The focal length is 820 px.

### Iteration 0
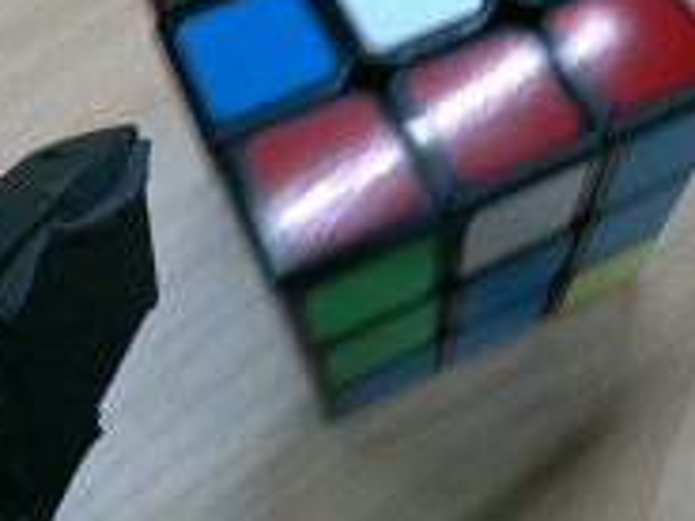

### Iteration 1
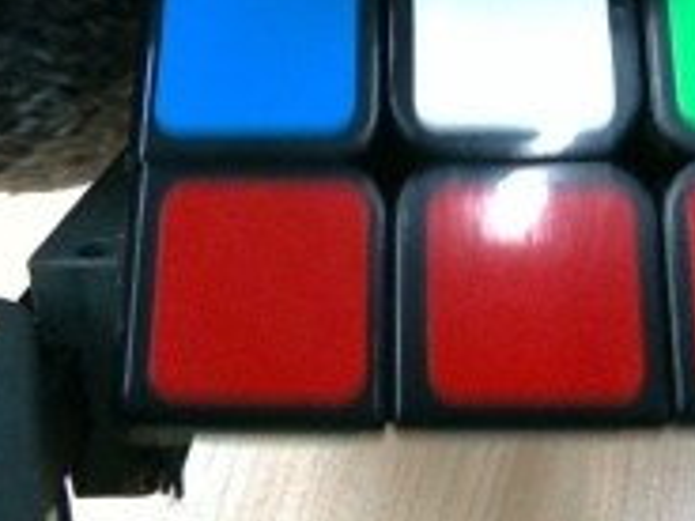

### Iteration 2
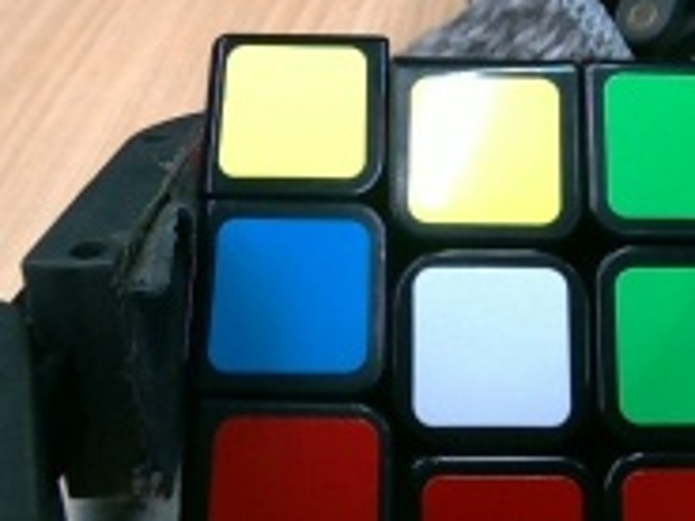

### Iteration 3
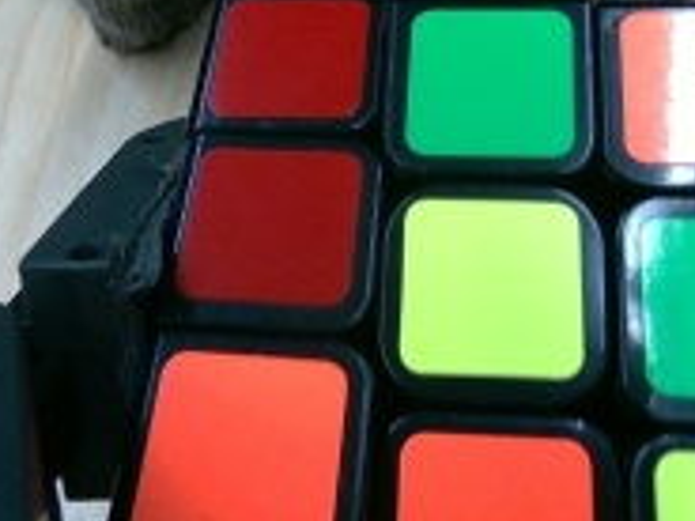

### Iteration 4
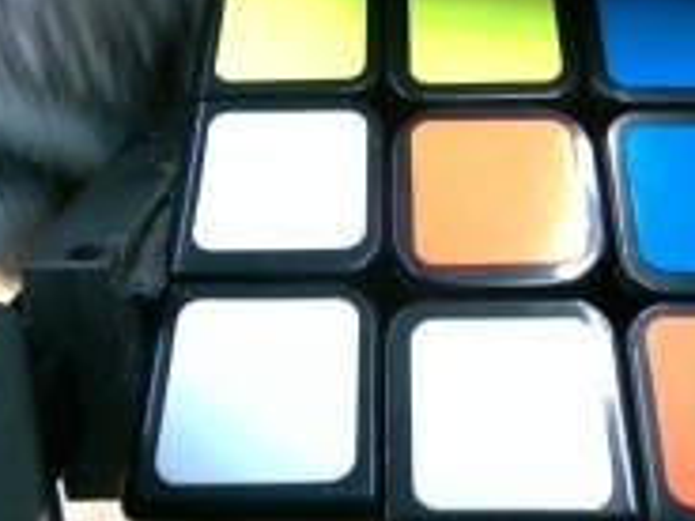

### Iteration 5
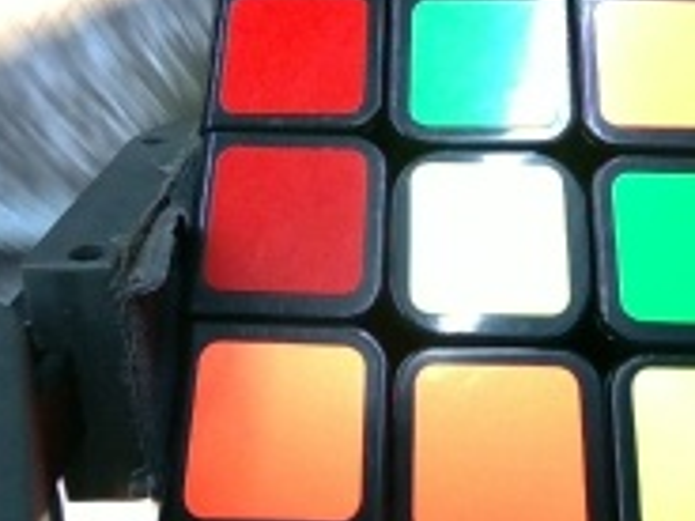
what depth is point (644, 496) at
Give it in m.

0.078 meters.

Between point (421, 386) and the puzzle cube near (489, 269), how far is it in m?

0.014 meters.

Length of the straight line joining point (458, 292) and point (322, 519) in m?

0.026 meters.

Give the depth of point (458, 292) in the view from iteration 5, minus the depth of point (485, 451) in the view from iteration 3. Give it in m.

0.023 meters.

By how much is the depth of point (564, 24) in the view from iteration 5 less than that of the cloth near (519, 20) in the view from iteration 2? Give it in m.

0.047 meters.

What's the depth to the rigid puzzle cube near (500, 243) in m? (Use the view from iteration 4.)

0.079 meters.

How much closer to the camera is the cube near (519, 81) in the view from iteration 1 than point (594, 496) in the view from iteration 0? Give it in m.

0.052 meters.

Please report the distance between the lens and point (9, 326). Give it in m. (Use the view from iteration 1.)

0.076 meters.

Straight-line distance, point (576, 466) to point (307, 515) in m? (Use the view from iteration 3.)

0.021 meters.

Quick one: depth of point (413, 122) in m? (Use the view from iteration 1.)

0.070 meters.

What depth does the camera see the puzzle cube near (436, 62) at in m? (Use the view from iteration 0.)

0.089 meters.

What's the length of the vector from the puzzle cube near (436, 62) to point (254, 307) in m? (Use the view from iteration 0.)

0.062 meters.

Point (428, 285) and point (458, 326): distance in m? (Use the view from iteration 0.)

0.021 meters.

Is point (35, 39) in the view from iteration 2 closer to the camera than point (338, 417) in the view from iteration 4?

No.

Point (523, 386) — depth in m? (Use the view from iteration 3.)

0.066 meters.

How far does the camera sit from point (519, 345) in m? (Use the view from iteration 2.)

0.084 meters.

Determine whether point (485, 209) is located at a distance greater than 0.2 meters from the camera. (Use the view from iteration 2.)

No.

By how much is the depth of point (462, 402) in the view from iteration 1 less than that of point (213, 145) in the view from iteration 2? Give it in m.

0.024 meters.

